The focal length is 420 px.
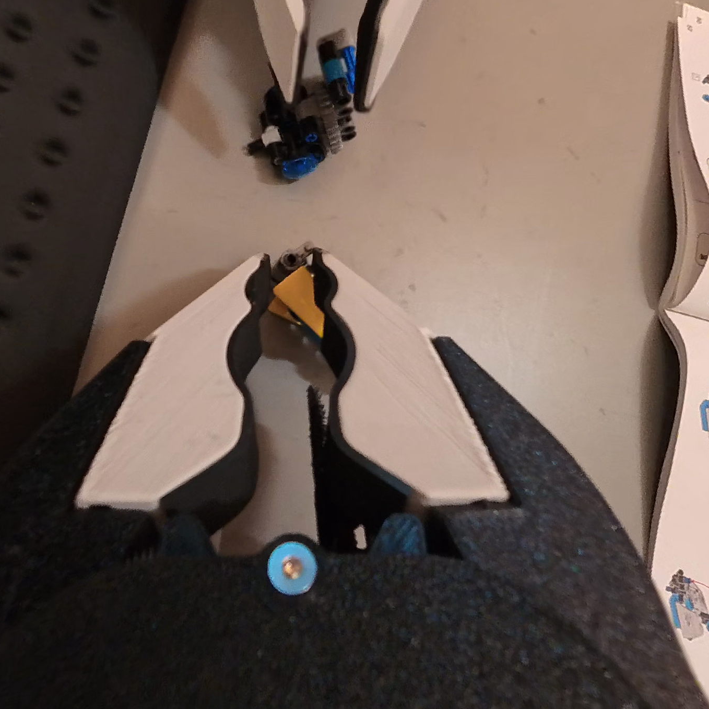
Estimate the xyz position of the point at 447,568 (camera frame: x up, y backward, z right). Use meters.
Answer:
(-0.025, -0.058, 0.010)

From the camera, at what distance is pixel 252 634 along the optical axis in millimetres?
49

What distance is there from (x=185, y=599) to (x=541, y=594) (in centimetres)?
4.3

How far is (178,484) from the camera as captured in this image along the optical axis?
0.065 meters

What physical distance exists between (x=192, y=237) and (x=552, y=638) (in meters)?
0.166

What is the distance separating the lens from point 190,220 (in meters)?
0.167

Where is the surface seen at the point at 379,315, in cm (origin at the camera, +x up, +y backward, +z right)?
(1.1, -10.4, 0.5)

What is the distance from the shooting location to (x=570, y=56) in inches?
8.93

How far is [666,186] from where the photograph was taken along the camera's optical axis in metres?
0.241

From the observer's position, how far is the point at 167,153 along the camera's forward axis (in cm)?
16.4

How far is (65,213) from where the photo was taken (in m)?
0.134

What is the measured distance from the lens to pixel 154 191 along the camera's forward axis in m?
0.162

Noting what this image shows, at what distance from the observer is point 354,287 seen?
0.368 feet

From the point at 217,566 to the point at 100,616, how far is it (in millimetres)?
13

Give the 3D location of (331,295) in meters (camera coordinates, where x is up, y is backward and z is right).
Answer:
(0.017, -0.109, -0.007)
